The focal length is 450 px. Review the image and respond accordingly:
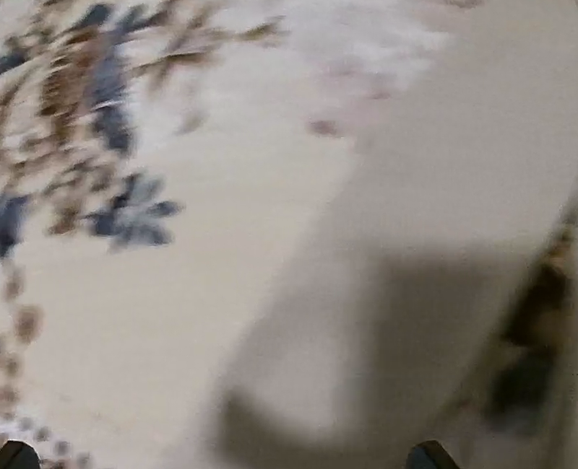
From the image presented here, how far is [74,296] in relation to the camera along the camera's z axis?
0.268m

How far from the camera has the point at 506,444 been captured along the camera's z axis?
0.164 meters

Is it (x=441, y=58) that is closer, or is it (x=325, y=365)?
(x=325, y=365)

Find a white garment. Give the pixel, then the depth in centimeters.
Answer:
[398, 229], 21.5 centimeters

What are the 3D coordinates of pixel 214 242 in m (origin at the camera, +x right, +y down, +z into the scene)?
(-0.042, 0.004, 0.247)

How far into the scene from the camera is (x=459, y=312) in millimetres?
193

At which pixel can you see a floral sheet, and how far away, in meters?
(44, 113), 0.354 meters

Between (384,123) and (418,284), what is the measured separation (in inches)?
3.67

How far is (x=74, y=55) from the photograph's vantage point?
1.218ft

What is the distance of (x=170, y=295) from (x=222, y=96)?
137mm

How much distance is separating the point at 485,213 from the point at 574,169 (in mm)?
61

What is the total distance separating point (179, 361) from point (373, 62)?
0.698 ft

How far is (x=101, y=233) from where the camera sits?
0.278 meters

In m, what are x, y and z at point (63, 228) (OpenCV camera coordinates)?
(-0.162, -0.009, 0.293)

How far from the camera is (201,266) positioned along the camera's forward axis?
0.244 meters

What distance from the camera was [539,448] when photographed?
158 mm

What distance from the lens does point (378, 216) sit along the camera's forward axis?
22.0cm

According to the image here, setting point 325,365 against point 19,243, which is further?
point 19,243

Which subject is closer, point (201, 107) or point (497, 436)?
point (497, 436)
